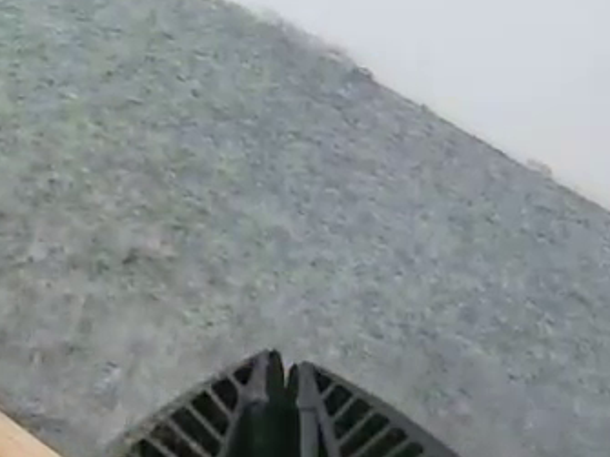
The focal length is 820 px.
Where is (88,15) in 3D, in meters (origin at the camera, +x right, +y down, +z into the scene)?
(-0.099, -0.097, 0.380)

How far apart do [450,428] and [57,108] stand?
0.190 m

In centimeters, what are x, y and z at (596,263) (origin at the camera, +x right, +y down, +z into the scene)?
(13.4, 1.6, 37.2)

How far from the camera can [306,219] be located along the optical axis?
326mm

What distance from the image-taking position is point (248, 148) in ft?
1.137

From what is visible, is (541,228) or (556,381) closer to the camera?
(556,381)

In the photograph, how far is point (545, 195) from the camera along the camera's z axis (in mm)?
402

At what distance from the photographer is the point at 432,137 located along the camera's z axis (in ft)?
1.327

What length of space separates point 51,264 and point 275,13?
0.934 ft

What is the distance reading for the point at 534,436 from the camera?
0.932 ft

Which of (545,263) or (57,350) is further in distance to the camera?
(545,263)

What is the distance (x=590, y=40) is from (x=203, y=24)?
205 mm

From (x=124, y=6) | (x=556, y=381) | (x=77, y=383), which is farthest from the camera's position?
(x=124, y=6)

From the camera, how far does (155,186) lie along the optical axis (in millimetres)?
309

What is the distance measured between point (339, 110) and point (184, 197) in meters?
0.113

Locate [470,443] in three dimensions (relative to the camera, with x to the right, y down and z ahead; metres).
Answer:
(0.055, 0.071, 0.272)

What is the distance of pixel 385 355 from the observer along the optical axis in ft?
0.940

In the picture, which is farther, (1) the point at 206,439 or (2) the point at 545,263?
(2) the point at 545,263

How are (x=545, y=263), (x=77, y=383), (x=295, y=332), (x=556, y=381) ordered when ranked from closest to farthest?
(x=77, y=383), (x=295, y=332), (x=556, y=381), (x=545, y=263)

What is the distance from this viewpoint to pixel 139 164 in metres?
0.315

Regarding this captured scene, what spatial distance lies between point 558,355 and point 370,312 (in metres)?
0.080

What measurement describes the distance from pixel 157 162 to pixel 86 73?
0.189 feet

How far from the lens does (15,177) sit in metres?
0.289
